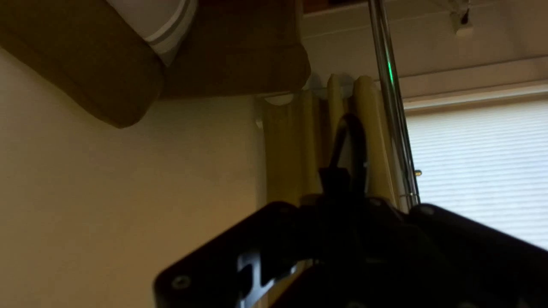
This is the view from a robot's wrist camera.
1. What's the depth to pixel <49, 113>?
A) 1.1 meters
B) 2.0 meters
A) 1.1 meters
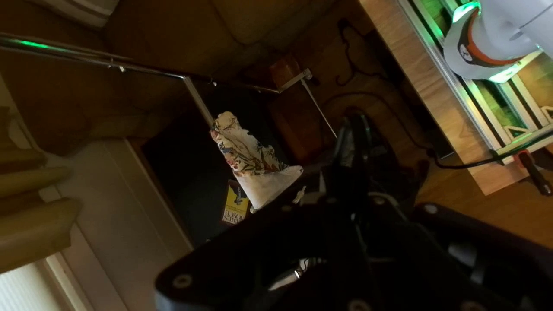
2. What's the depth to pixel <112, 86>?
A) 1.3 meters
B) 2.0 meters
A) 1.3 meters
